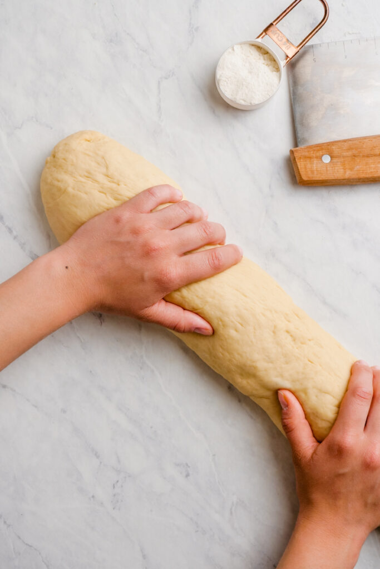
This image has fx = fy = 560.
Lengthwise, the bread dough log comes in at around 327 mm.
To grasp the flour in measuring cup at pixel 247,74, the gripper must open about 59 mm.
